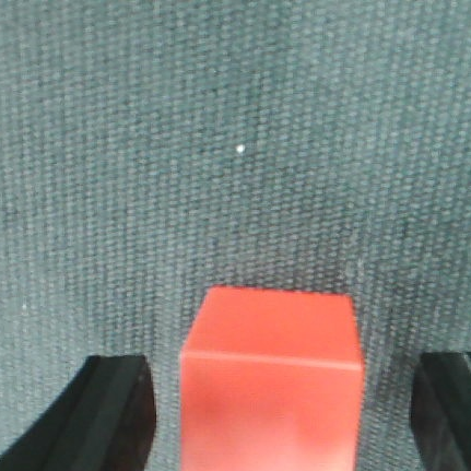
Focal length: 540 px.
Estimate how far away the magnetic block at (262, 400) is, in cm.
10.0
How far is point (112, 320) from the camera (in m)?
0.132
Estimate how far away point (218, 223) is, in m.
0.122
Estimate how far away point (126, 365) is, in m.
0.105
